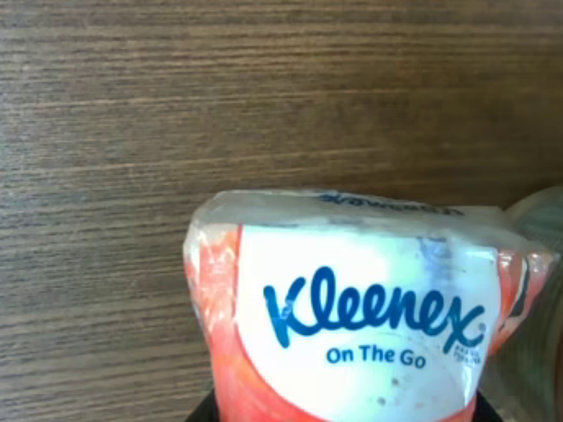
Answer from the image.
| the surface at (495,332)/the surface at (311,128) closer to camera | The surface at (495,332). |
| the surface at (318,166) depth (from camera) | 135 mm. |
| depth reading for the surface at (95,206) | 132 mm. |
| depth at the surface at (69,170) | 130 mm. |
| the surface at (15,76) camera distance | 128 mm. |
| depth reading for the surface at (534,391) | 103 mm. |
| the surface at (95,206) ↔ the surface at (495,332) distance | 97 mm. |
